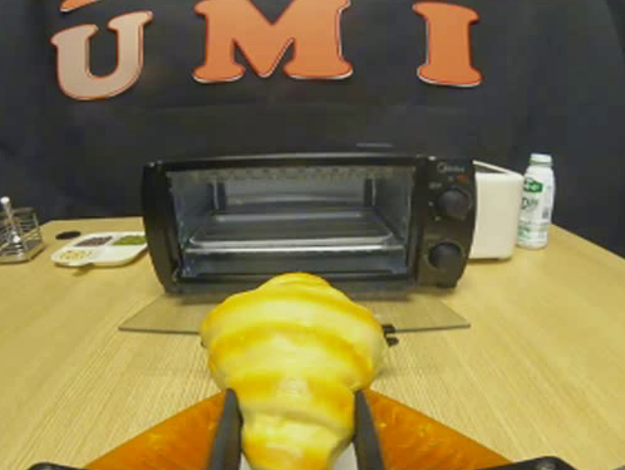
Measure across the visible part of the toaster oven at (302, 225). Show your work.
Actual size ≈ 35.4 cm
Endpoints: (143, 226), (475, 224)
Size in the image = √((475 − 143)² + (226 − 224)²) = 332 px
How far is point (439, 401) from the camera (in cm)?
28.5
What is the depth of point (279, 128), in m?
0.95
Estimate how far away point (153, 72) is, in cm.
89.9
